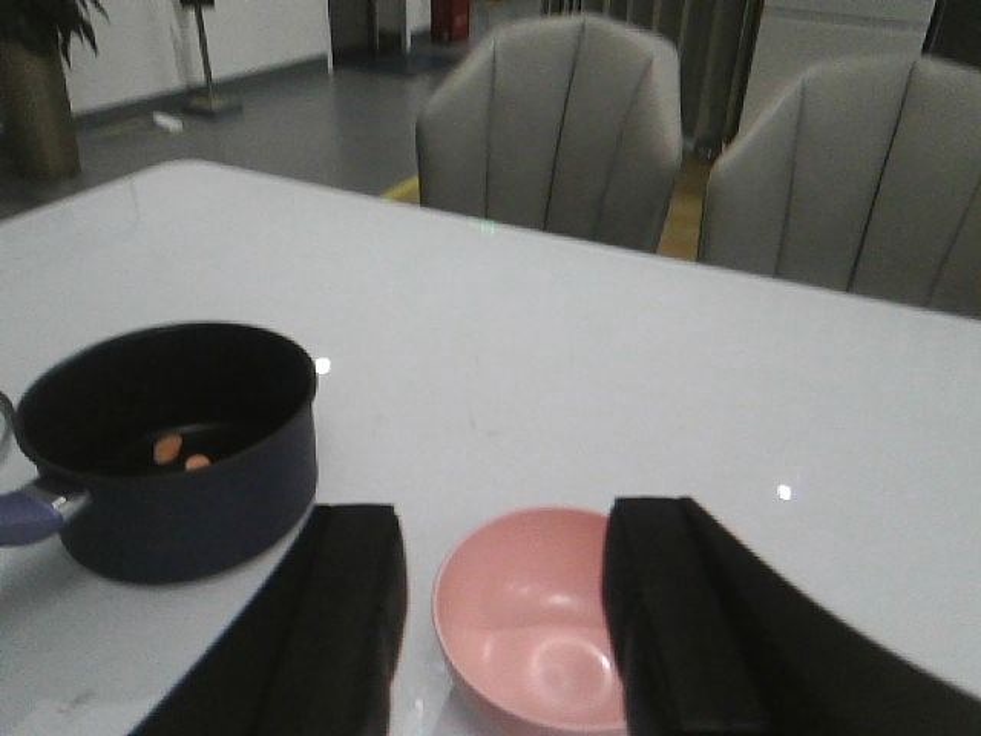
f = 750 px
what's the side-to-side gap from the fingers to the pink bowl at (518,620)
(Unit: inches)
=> Approximately 0.5 in right.
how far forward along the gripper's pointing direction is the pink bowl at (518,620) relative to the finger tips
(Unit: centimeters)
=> 22.6 cm.
